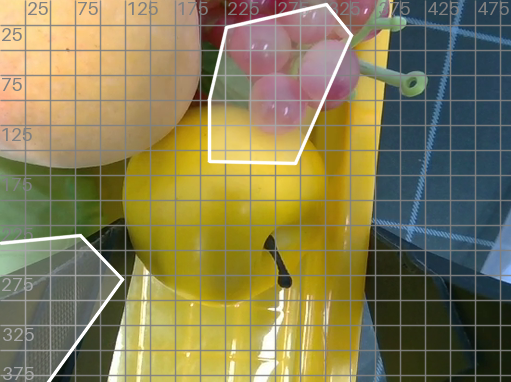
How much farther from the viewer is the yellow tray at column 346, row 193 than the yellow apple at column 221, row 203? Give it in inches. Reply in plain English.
The extra depth of the yellow tray at column 346, row 193 over the yellow apple at column 221, row 203 is 0.9 inches.
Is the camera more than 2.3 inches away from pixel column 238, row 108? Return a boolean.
true
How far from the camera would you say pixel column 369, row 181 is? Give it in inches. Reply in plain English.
From the viewpoint of this photo, pixel column 369, row 181 is 5.1 inches away.
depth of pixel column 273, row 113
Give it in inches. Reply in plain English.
Pixel column 273, row 113 is at a depth of 4.2 inches.
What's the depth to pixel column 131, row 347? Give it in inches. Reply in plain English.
Seen from the camera, pixel column 131, row 347 lies at a depth of 7.5 inches.
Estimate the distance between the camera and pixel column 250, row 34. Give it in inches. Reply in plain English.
From the look of it, pixel column 250, row 34 is 4.3 inches from the camera.
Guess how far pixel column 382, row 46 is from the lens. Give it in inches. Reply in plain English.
Looking through the camera, pixel column 382, row 46 is about 4.8 inches away.
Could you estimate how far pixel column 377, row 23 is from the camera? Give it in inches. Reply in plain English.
From the look of it, pixel column 377, row 23 is 4.3 inches from the camera.
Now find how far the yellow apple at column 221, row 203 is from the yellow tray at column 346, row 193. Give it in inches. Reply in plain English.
The straight-line distance between the yellow tray at column 346, row 193 and the yellow apple at column 221, row 203 is 1.9 inches.
